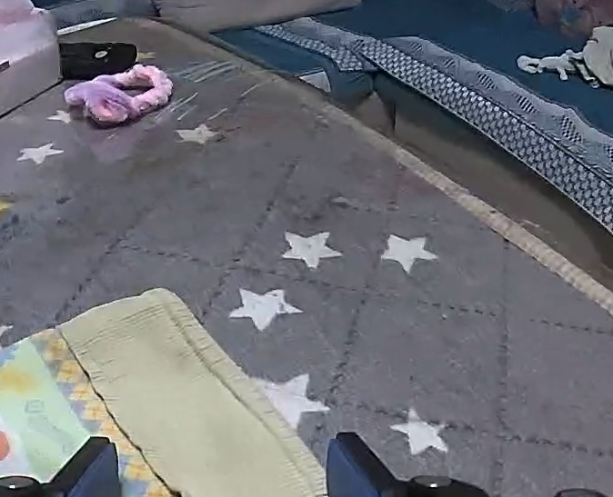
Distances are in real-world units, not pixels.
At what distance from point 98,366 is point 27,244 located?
100 mm

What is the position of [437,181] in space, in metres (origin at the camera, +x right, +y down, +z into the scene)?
(0.060, -0.031, 0.302)

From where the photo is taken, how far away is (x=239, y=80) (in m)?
0.42

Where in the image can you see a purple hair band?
[117,92]

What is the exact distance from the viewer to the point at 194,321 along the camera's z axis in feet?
0.69

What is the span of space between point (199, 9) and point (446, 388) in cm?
174.3

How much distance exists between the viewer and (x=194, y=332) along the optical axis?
0.20 m

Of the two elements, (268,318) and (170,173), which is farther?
(170,173)

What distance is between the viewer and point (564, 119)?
1.16 meters

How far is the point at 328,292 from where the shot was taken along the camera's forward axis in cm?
23.5

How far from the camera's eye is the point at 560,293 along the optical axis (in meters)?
0.23

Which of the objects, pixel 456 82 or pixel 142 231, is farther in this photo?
pixel 456 82

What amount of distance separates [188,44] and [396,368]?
0.37 meters

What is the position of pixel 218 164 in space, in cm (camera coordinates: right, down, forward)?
(-4.2, -4.0, 32.2)

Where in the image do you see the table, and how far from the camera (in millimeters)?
[494,296], 232 millimeters

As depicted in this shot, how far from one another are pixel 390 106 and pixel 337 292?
1319 mm

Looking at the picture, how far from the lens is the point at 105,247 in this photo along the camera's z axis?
262 millimetres

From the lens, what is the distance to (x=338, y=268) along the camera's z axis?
247 mm
